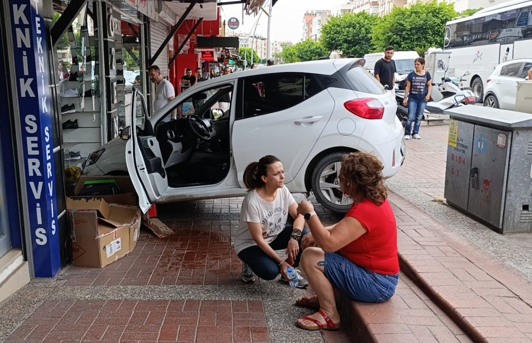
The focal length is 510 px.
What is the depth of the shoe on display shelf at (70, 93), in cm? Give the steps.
Edge pixels: (61, 95), (78, 95)
Real size across the view ≈ 27.9 cm
Apparent size = 78 - 61 = 17 px
Depth = focal length × real size / apparent size = 510 × 27.9 / 17 = 837.0 cm
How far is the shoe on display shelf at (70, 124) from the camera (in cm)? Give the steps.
Edge pixels: (61, 124), (78, 123)
Real size across the view ≈ 27.8 cm
Apparent size = √((78 - 61)² + (124 - 123)²) = 17 px
Depth = focal length × real size / apparent size = 510 × 27.8 / 17 = 834.0 cm
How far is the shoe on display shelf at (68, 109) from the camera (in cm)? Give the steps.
Edge pixels: (60, 109), (75, 107)
Real size across the view ≈ 25.3 cm
Apparent size = √((75 - 60)² + (109 - 107)²) = 15 px
Depth = focal length × real size / apparent size = 510 × 25.3 / 15 = 860.2 cm
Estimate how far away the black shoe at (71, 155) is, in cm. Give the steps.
Edge pixels: (63, 153), (82, 157)
Real size across the view ≈ 32.9 cm
Apparent size = √((82 - 63)² + (157 - 153)²) = 19 px
Depth = focal length × real size / apparent size = 510 × 32.9 / 19 = 883.1 cm
